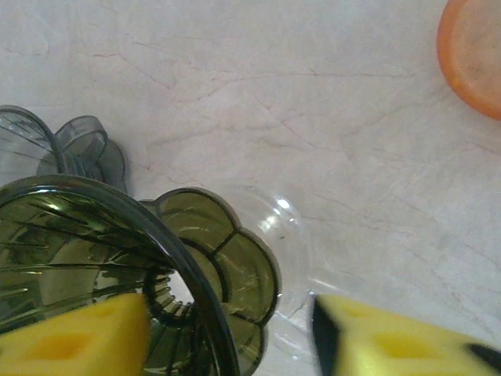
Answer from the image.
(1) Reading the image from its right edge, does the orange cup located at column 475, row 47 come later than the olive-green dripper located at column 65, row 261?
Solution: No
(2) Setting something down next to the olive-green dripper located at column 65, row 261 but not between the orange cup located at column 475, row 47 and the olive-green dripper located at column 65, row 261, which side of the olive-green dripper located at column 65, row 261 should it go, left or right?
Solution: Left
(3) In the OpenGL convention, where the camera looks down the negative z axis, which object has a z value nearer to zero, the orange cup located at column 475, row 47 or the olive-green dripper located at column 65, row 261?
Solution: The olive-green dripper
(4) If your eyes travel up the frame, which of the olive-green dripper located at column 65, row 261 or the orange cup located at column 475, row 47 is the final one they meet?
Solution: The orange cup
